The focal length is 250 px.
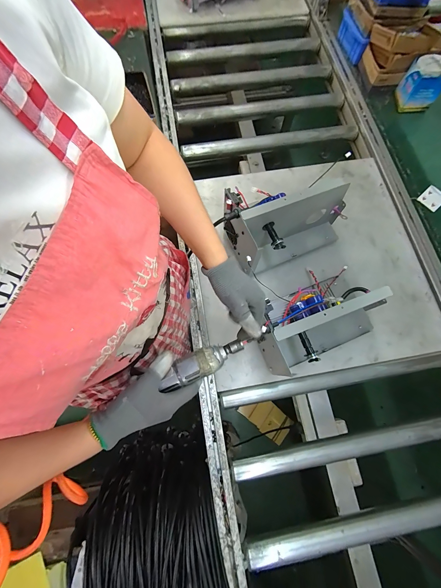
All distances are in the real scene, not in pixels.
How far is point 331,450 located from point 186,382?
1.369 ft

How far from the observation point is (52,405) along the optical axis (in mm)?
220

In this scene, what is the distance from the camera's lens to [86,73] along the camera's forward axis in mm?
202

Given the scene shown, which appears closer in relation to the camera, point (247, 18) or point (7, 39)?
point (7, 39)

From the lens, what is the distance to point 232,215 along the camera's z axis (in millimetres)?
508

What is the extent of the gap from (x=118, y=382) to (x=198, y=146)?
0.727 meters

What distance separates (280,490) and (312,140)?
135.2cm

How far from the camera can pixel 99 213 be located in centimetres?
20.4

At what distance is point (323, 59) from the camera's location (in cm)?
94.4

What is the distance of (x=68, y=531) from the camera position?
828 mm

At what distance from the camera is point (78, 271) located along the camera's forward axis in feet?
0.663

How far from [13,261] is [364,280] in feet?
2.323

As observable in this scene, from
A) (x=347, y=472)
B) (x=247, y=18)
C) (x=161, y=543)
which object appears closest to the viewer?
(x=161, y=543)

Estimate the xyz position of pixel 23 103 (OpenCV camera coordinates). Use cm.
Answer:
(-12.0, -11.7, 15.2)

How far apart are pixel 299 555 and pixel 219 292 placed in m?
0.568

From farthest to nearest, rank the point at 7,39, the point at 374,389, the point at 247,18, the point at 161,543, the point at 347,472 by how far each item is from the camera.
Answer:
the point at 374,389
the point at 247,18
the point at 347,472
the point at 161,543
the point at 7,39

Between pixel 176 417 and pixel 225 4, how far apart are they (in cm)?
153.7

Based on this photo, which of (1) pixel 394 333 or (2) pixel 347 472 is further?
(2) pixel 347 472

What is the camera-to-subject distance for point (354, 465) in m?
0.739

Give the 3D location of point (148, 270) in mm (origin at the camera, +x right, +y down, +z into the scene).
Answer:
(-74, -25, 256)

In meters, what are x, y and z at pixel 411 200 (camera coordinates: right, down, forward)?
(0.559, -0.274, 0.727)

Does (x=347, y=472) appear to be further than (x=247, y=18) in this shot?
No

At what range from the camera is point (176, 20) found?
977mm
